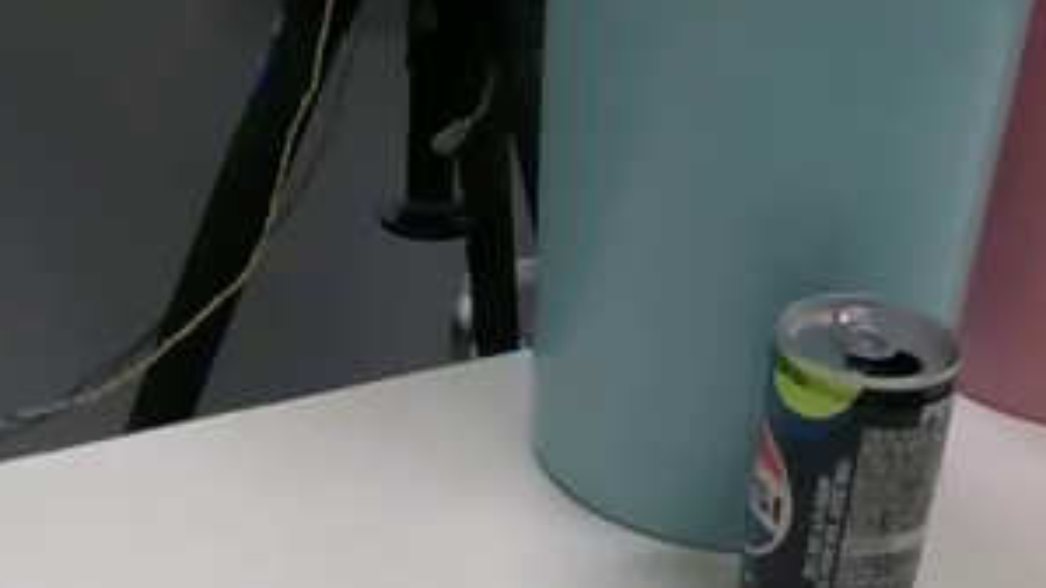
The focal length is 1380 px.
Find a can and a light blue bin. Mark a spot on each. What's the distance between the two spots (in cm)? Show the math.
Can: at (855, 414), depth ~ 36.4 cm
Light blue bin: at (739, 57), depth ~ 38.1 cm
Offset in the image plane ~ 10.3 cm
Depth offset = 38.1 - 36.4 = 1.7 cm
Distance = sqrt(offset in the image plane**2 + depth offset**2) = sqrt(10.3**2 + 1.7**2) = 10.4 cm
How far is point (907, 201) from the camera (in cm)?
41.0
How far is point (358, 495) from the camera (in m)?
0.475
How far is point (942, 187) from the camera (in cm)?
41.6
